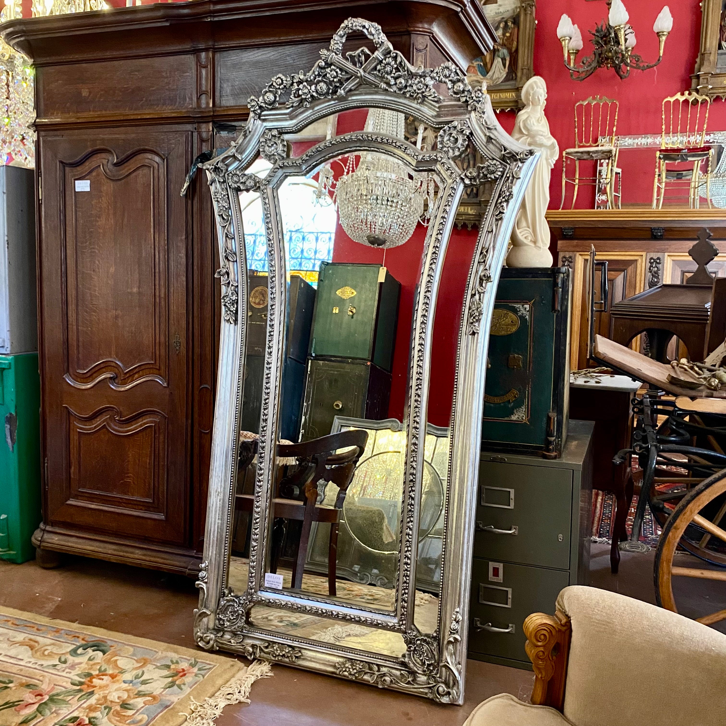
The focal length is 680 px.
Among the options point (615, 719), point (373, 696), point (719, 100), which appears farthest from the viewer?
point (719, 100)

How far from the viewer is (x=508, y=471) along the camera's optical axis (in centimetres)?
240

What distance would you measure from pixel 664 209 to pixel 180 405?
502cm

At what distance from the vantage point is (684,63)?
21.9 feet

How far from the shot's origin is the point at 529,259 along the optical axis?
2498mm

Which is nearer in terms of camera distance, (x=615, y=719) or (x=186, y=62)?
(x=615, y=719)

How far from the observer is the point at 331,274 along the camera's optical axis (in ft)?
8.08

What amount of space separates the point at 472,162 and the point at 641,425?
1.19 m

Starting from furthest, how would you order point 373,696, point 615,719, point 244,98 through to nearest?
point 244,98, point 373,696, point 615,719

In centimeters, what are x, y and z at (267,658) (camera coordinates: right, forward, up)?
(-33, 236, -103)

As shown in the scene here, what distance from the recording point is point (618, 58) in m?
6.40

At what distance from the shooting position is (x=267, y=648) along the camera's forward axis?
7.77ft

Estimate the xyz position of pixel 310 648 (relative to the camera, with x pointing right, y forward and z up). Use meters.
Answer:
(-0.18, 2.32, -0.98)

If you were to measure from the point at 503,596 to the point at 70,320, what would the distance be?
2160mm

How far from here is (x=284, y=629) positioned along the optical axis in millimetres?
2377

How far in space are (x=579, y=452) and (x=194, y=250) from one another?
1.72 meters

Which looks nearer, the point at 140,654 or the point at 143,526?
the point at 140,654

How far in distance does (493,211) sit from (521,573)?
126cm

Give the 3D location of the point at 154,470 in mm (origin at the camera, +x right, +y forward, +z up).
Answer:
(-905, 2932, -466)

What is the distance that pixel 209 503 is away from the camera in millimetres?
2529

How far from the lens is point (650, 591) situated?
3.03 metres

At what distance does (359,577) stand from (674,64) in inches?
257

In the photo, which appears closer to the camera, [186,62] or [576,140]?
[186,62]
